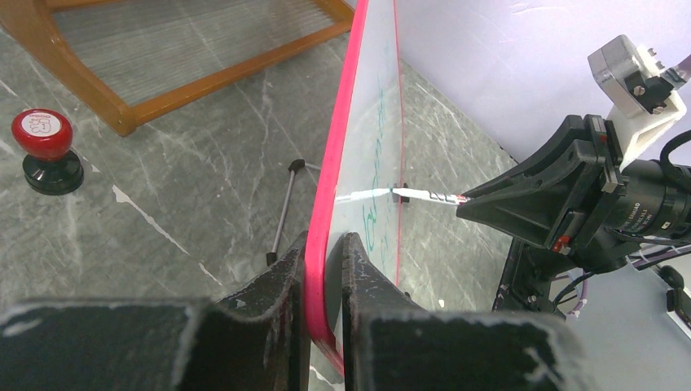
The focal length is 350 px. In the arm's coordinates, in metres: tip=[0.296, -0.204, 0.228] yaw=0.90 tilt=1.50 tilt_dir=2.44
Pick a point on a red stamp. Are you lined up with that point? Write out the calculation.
Red stamp: at (46, 147)
Going straight down, the gripper lands at: (330, 239)
Offset right in the picture ≈ -0.171 m
Offset up in the picture ≈ 0.104 m
Picture right, in the arm's axes = (cos(yaw), sin(yaw)) = (cos(0.90), sin(0.90)) = (0.622, 0.783)
Picture up, in the arm's axes = (-sin(yaw), cos(yaw)) = (-0.783, 0.622)
Move = offset right × picture right + offset up × picture up = -0.171 × (0.622, 0.783) + 0.104 × (-0.783, 0.622) = (-0.188, -0.069) m
Goal = tip + move = (0.296, -0.204) + (-0.188, -0.069) = (0.108, -0.273) m
Length of the move = √((-0.188)² + (-0.069)²) = 0.200 m
Lined up (within 0.02 m)? 0.200 ≥ 0.02, so no
